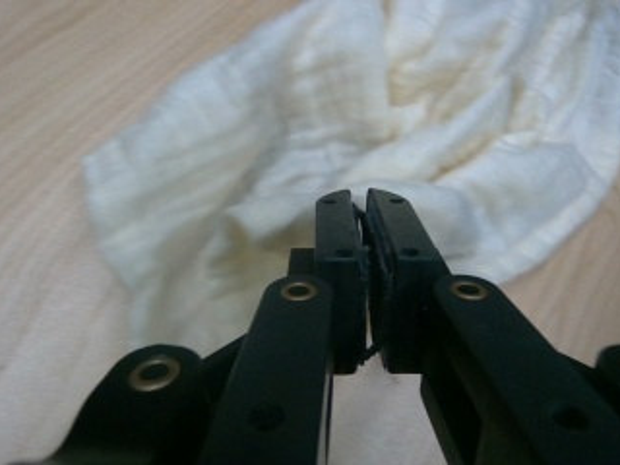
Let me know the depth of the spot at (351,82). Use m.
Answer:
0.164 m
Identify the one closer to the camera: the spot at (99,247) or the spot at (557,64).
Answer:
The spot at (99,247)
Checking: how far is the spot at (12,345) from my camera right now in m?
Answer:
0.119 m
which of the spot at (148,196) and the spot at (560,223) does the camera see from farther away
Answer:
The spot at (560,223)
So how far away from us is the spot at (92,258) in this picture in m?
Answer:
0.132 m
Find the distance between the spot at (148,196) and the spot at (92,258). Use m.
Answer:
0.026 m
